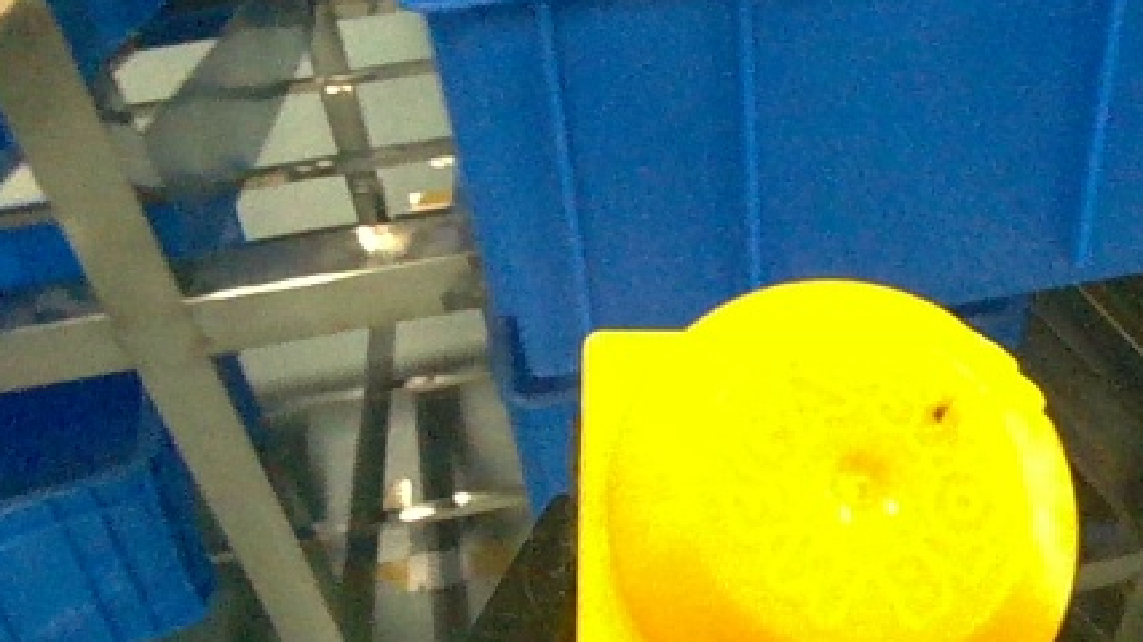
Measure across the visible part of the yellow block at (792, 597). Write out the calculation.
Real size ≈ 3.2 cm
Edge pixels: (575, 596), (1068, 600)
Apparent size = √((1068 − 575)² + (600 − 596)²) = 493 px
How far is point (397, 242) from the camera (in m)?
0.556
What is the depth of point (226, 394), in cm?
56.9
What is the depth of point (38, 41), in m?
0.441
